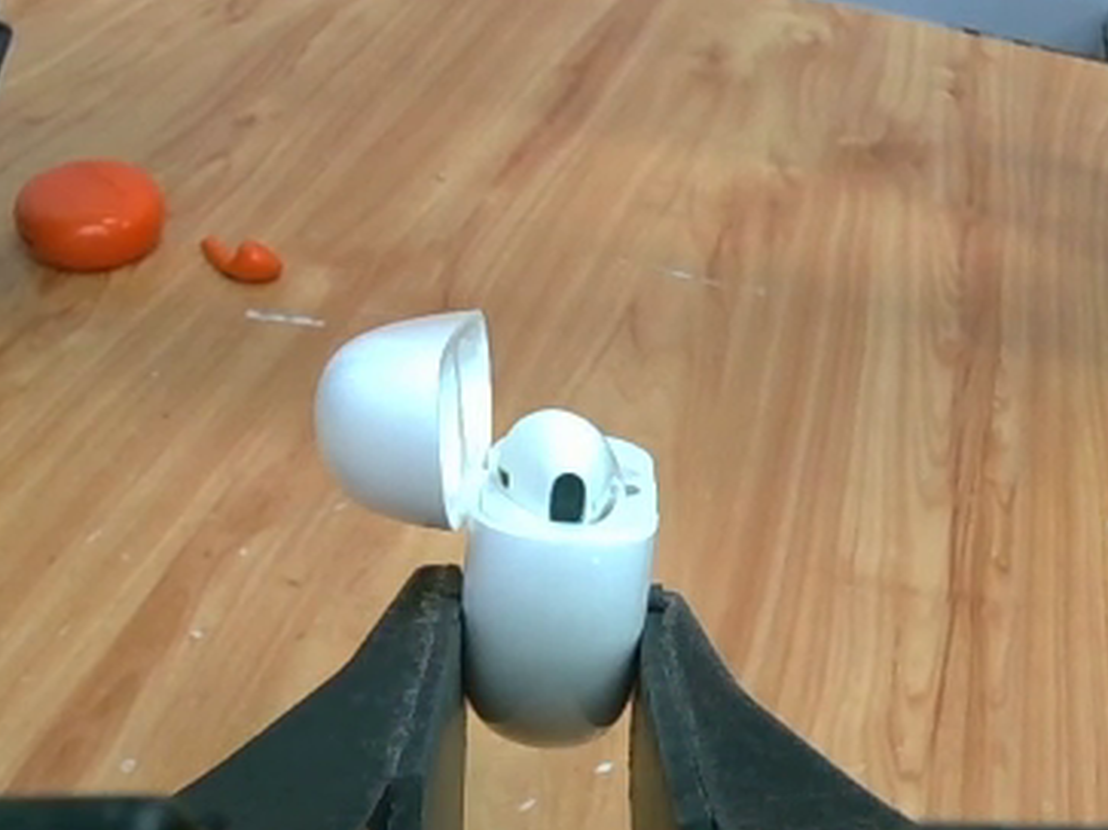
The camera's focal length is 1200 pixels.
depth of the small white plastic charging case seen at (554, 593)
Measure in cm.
11.8 cm
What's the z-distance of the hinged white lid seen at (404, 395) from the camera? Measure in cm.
12.3 cm
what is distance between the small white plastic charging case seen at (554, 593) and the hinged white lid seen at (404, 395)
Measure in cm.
2.5 cm
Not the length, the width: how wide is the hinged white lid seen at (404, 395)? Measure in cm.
1.9 cm
